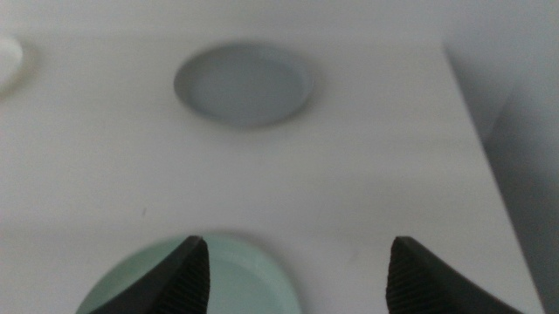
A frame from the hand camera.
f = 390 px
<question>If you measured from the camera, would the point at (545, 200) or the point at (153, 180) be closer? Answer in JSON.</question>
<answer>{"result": "point at (153, 180)"}</answer>
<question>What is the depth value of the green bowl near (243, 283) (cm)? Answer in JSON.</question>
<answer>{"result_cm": 34.9}</answer>
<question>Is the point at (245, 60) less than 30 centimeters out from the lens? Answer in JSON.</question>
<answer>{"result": false}</answer>
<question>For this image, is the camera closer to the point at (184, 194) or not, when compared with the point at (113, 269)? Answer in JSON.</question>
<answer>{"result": false}</answer>
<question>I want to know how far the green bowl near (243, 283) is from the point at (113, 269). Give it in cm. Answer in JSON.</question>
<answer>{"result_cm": 11.3}</answer>
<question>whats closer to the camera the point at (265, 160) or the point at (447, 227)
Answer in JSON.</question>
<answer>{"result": "point at (447, 227)"}</answer>
